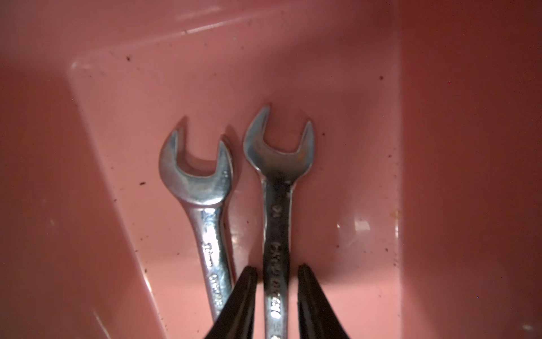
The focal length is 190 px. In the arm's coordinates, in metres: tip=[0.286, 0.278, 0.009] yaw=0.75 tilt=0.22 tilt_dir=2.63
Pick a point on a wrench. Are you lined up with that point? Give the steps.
Wrench: pixel (281, 167)
Where the gripper would land: (272, 277)
Error right in the image ≈ 0.003 m
Error up in the image ≈ 0.053 m
Image right, in the arm's axes = (cos(yaw), sin(yaw)) = (cos(0.75), sin(0.75)) = (0.732, 0.682)
Image up, in the arm's axes = (-sin(yaw), cos(yaw)) = (-0.682, 0.732)
Move = error right · image right + error up · image up = 0.003 · (0.732, 0.682) + 0.053 · (-0.682, 0.732) = (-0.034, 0.041) m
Goal = tip + move = (0.286, 0.278) + (-0.034, 0.041) = (0.252, 0.319) m
Distance to move = √((-0.034)² + 0.041²) = 0.053 m
Lined up (within 0.02 m)? 0.053 ≥ 0.02, so no
